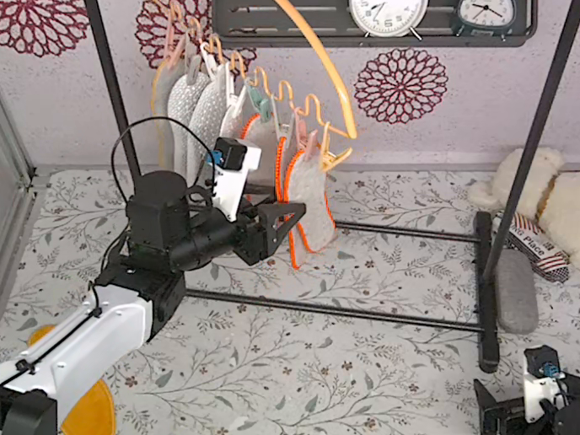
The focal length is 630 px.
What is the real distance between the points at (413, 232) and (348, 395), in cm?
33.9
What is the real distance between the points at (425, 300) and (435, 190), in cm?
25.6
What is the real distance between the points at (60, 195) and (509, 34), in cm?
84.3
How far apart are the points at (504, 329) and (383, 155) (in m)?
0.441
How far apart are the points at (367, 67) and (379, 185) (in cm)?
23.1
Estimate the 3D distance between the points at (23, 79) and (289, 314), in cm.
63.0
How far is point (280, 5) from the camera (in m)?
0.655
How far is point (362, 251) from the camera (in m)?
1.115
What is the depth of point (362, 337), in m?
0.999
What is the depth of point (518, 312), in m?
0.998
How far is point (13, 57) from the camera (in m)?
1.075
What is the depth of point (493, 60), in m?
1.109
